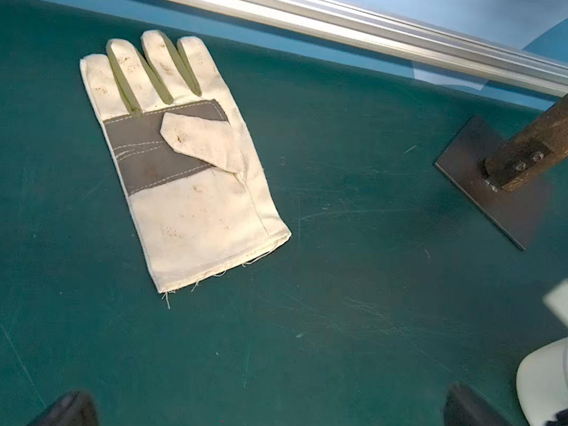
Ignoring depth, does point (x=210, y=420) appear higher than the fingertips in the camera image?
No.
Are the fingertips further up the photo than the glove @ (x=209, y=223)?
No.
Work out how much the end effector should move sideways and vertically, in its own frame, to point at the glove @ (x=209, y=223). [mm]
You'd move 52 millimeters to the left and 77 millimeters down.
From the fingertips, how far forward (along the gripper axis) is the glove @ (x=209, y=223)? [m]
0.200 meters forward.
